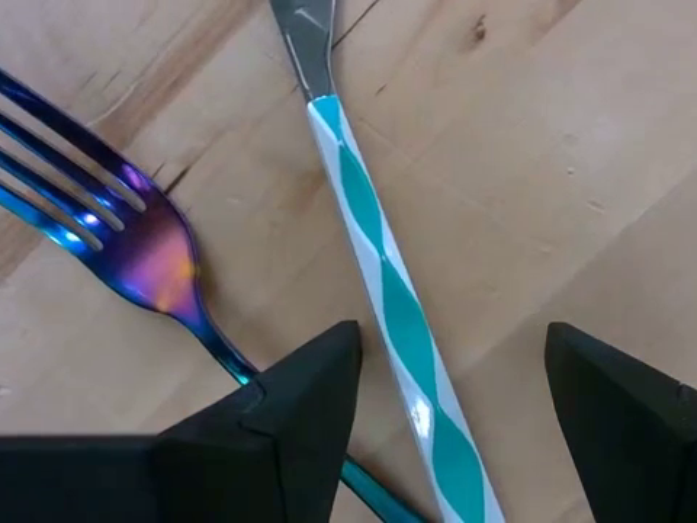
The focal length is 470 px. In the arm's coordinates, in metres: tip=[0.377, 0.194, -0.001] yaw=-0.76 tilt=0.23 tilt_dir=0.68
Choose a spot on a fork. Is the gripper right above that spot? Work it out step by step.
Fork: pixel (127, 234)
Where the gripper would land: (457, 343)
Gap right in the image ≈ -0.073 m
Gap up in the image ≈ 0.027 m
Image right, in the arm's axes = (cos(yaw), sin(yaw)) = (cos(-0.76), sin(-0.76)) = (0.725, -0.689)
Image up, in the arm's axes = (-sin(yaw), cos(yaw)) = (0.689, 0.725)
Move = gap right × image right + gap up × image up = -0.073 × (0.725, -0.689) + 0.027 × (0.689, 0.725) = (-0.034, 0.070) m
New position = tip + move = (0.377, 0.194) + (-0.034, 0.070) = (0.343, 0.264) m
Length of the move = √((-0.034)² + 0.070²) = 0.078 m
Lined up (within 0.02 m)? 0.078 ≥ 0.02, so no
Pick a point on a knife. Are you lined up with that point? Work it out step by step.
Knife: pixel (446, 430)
Where the gripper would land: (457, 343)
Gap right in the image ≈ -0.003 m
Gap up in the image ≈ -0.019 m
Image right, in the arm's axes = (cos(yaw), sin(yaw)) = (cos(-0.76), sin(-0.76)) = (0.725, -0.689)
Image up, in the arm's axes = (-sin(yaw), cos(yaw)) = (0.689, 0.725)
Move = gap right × image right + gap up × image up = -0.003 × (0.725, -0.689) + (-0.019) × (0.689, 0.725) = (-0.015, -0.012) m
New position = tip + move = (0.377, 0.194) + (-0.015, -0.012) = (0.362, 0.182) m
Length of the move = √((-0.015)² + (-0.012)²) = 0.019 m
Lined up (within 0.02 m)? 0.019 < 0.02, so yes
